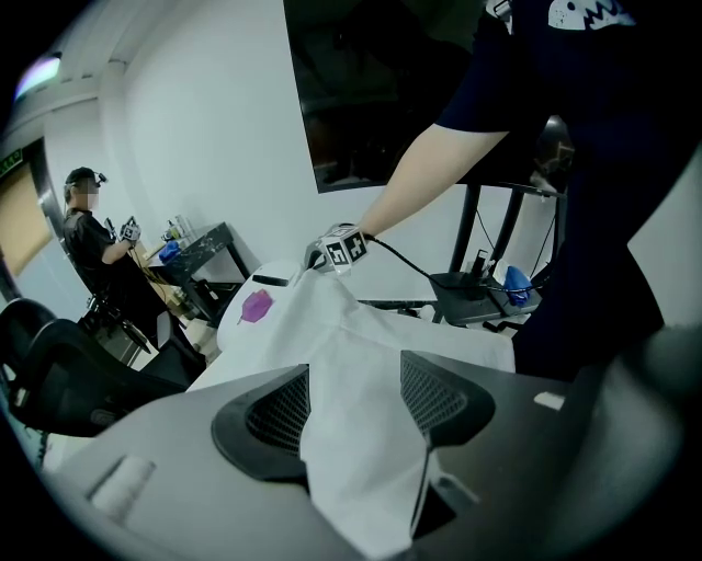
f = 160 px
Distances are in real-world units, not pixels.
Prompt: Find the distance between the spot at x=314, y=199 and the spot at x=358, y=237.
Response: 610 mm

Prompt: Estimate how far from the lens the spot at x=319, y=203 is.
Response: 827 mm

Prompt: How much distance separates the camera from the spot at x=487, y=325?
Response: 1015 mm

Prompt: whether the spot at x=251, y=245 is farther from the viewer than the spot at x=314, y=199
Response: Yep

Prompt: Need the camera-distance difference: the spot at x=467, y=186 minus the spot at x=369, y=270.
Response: -605 mm

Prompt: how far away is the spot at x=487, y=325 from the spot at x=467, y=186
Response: 1081 mm

